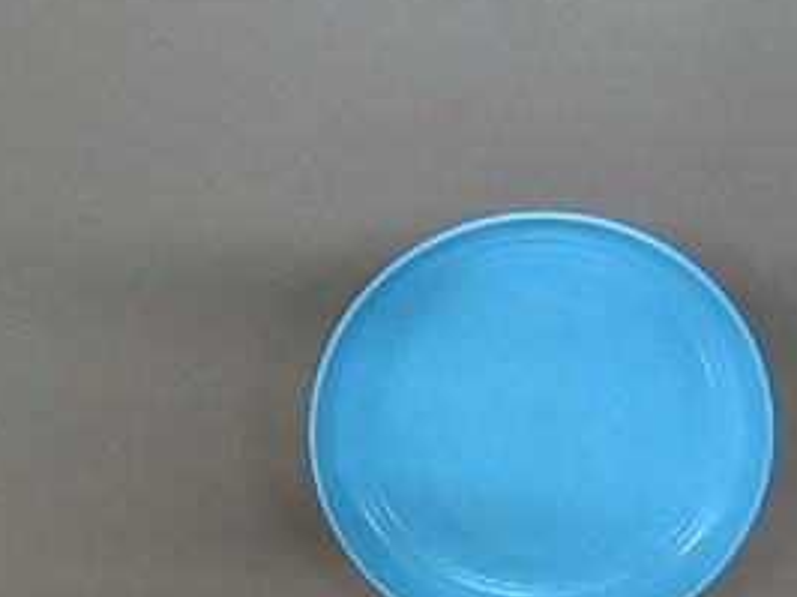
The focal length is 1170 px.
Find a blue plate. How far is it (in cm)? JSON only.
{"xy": [543, 400], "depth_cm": 51.0}
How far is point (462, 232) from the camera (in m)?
0.467
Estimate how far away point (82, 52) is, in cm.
47.5
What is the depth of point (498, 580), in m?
0.541
